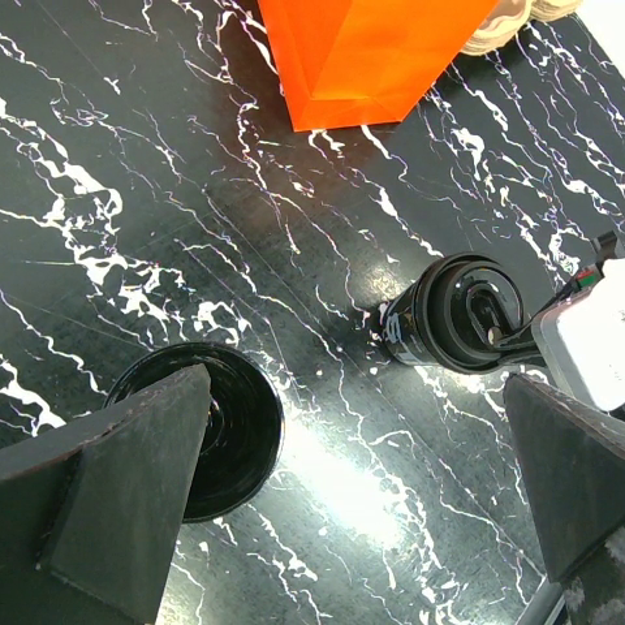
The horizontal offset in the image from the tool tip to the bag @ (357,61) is 7 mm left.
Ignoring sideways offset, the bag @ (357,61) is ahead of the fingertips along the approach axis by 298 mm.
